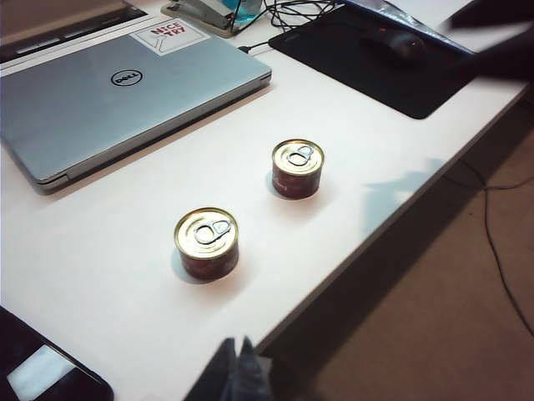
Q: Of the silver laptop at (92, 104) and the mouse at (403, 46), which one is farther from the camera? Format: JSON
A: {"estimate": "mouse"}
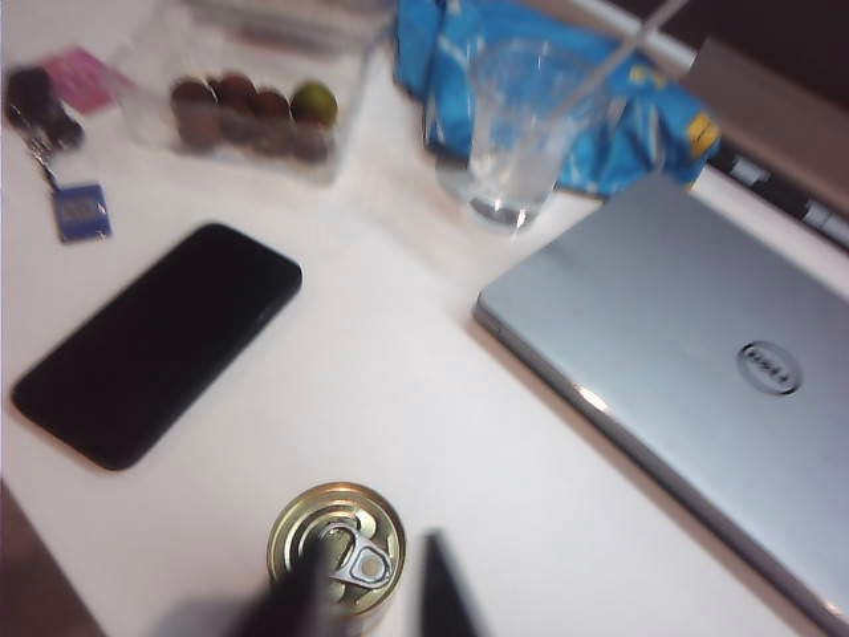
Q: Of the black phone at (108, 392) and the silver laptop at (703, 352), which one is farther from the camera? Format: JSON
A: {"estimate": "silver laptop"}
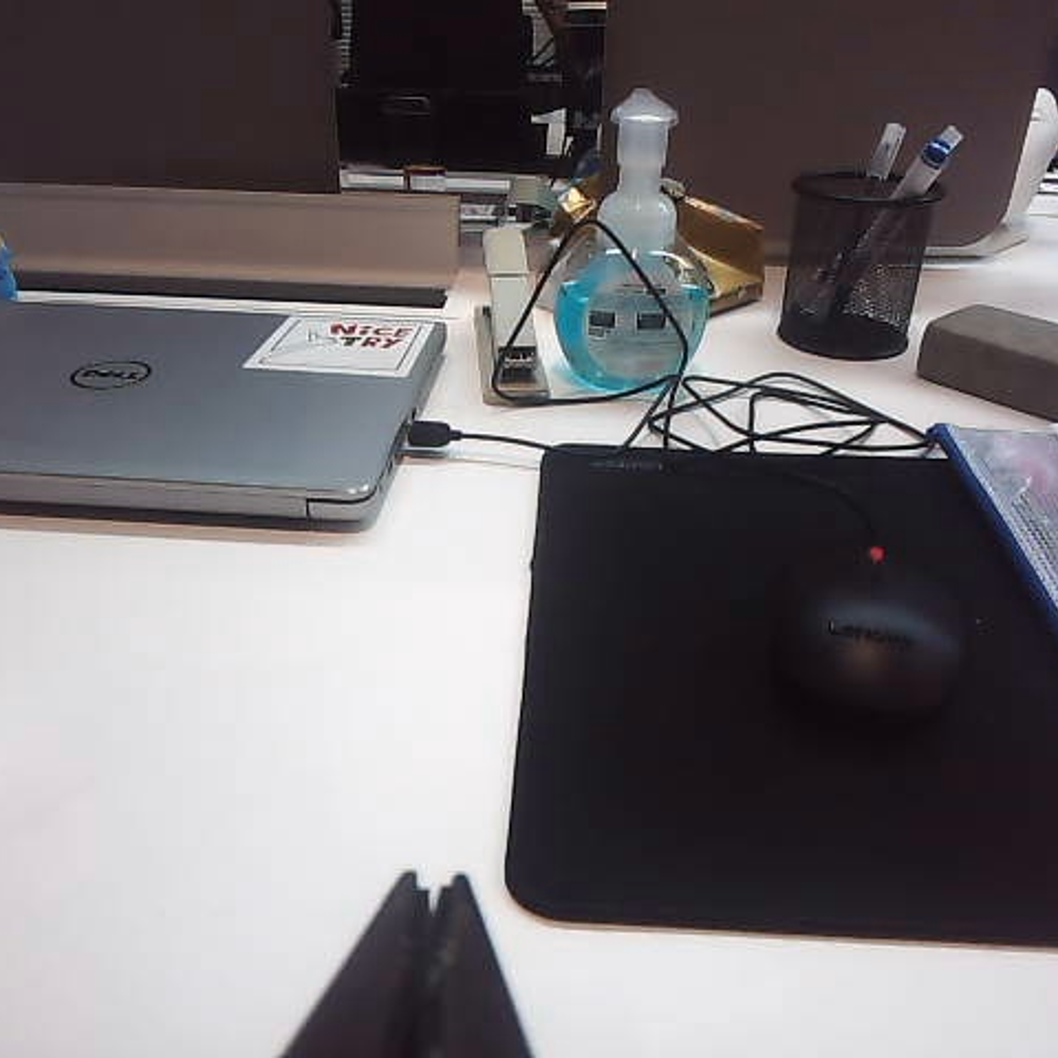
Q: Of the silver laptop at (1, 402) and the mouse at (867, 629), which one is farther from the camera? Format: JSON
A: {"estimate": "silver laptop"}
